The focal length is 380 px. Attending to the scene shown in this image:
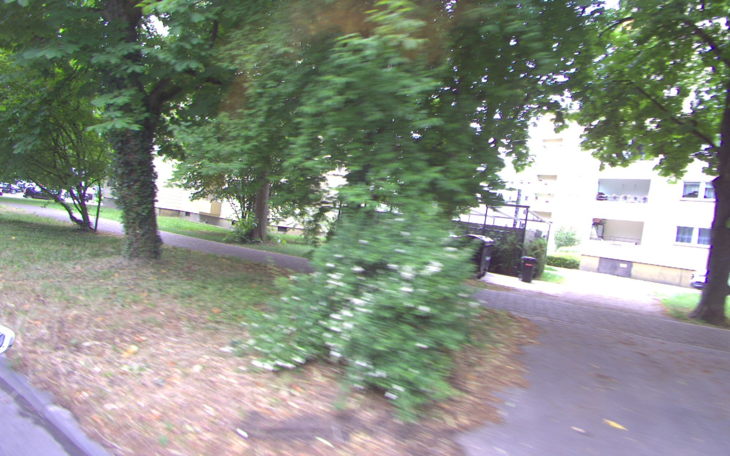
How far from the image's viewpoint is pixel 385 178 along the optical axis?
3.56 m

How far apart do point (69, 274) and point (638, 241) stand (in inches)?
1181

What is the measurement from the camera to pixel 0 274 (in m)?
5.47

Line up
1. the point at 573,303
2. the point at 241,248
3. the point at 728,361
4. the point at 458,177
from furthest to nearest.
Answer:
the point at 241,248
the point at 573,303
the point at 728,361
the point at 458,177

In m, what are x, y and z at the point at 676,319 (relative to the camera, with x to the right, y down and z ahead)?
(7.62, 1.92, 9.21)

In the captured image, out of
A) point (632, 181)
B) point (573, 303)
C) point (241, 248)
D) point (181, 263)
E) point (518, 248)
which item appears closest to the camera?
point (181, 263)

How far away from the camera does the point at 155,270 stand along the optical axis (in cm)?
656

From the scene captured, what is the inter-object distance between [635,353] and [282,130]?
6.16 meters

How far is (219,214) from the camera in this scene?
25511 millimetres

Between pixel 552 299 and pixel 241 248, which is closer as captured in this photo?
pixel 552 299

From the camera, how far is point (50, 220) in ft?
51.0

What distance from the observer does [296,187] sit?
19.9 ft

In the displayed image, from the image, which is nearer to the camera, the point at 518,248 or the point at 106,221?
the point at 518,248

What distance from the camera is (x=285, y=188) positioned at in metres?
5.50

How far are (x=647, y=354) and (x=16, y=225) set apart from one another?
698 inches

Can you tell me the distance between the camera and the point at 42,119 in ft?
28.0

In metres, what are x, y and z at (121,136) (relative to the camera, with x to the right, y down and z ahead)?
(-4.12, -1.65, 6.30)

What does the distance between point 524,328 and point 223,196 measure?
62.3 ft

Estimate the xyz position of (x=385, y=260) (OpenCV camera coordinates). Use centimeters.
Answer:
(17, 19, 329)

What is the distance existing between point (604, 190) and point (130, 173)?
29250 millimetres

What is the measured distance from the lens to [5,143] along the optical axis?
903 centimetres

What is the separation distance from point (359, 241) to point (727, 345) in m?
7.77

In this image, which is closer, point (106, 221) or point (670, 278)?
point (106, 221)
